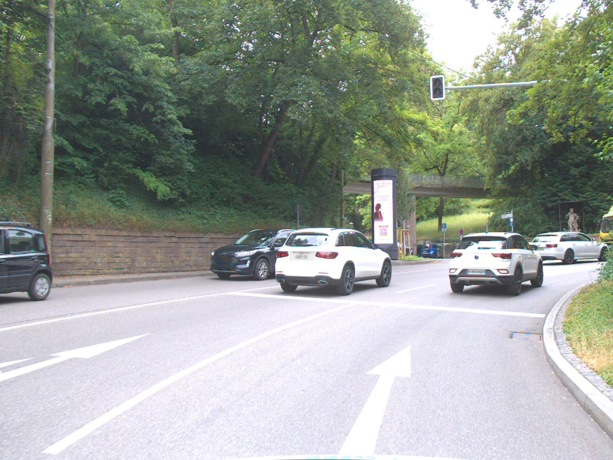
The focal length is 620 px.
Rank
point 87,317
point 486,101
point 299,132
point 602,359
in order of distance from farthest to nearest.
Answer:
point 486,101 → point 299,132 → point 87,317 → point 602,359

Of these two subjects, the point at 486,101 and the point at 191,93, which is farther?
the point at 486,101

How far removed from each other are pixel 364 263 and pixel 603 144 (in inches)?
345

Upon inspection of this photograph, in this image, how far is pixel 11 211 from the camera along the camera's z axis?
19316mm

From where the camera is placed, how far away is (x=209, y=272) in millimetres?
22075

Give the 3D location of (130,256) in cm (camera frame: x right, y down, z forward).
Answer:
(-651, 94, 2309)

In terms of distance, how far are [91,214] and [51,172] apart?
2.47m

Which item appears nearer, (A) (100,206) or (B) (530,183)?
(A) (100,206)

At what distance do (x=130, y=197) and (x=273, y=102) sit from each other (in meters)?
6.80

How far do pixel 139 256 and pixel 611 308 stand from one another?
17.6 m

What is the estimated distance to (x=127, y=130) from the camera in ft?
81.5

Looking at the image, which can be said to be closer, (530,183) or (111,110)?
(111,110)

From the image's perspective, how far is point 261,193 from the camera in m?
30.8

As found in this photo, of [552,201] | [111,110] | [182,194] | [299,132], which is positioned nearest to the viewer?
[111,110]

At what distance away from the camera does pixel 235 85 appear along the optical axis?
24414 millimetres

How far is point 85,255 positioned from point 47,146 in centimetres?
373

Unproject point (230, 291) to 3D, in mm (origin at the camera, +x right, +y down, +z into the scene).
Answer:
(-1928, 1499, 15829)

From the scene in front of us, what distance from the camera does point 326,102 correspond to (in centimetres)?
2403

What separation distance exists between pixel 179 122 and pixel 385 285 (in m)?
12.7

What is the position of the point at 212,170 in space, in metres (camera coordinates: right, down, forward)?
(-4.51, -2.73, 29.72)

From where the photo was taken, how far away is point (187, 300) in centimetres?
1374

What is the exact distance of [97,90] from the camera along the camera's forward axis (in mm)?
22270

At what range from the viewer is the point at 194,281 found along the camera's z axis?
64.0 feet
